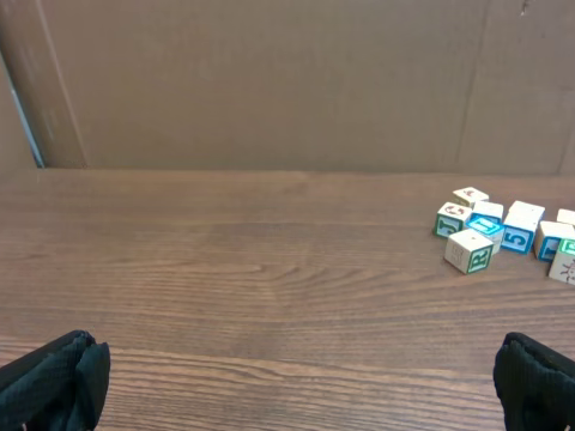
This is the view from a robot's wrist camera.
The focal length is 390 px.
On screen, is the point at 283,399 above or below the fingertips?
Below

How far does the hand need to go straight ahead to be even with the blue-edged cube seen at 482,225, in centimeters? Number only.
28.9

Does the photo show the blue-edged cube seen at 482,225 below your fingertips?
Nope

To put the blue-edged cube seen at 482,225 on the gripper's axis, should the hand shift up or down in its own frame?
down

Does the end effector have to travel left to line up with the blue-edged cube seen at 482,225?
Nope

